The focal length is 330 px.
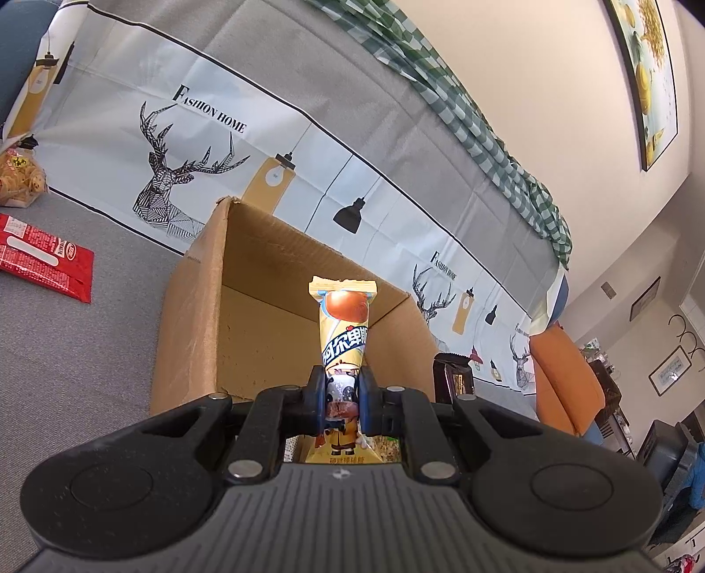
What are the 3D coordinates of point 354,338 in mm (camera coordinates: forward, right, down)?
(158, 5, 21)

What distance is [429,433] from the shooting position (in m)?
0.075

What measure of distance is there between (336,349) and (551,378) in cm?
131.7

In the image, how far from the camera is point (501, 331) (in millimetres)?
1032

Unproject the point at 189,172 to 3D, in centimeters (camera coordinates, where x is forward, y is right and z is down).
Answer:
(42.4, -22.8, -18.0)

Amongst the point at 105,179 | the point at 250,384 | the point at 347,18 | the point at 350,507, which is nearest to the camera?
the point at 350,507

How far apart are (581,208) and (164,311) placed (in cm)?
148.6

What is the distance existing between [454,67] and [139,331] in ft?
2.729

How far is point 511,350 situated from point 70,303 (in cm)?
124.0

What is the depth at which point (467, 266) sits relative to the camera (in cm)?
81.5

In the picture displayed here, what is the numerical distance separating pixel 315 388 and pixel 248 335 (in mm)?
238

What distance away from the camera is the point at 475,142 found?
622mm

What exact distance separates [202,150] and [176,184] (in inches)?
2.47

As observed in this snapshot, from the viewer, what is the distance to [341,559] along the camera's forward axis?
3.7 centimetres

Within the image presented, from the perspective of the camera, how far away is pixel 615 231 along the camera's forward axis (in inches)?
52.27

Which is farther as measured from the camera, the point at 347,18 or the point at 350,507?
the point at 347,18

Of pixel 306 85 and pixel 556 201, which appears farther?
pixel 556 201

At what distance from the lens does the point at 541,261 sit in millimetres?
1022

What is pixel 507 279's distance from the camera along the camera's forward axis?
3.124ft

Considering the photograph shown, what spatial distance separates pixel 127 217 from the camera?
1.085 feet

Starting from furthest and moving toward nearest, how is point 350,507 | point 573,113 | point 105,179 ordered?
point 573,113, point 105,179, point 350,507

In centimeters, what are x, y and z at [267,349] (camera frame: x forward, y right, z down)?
(34.0, -8.1, 5.9)

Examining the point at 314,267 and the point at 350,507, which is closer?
the point at 350,507
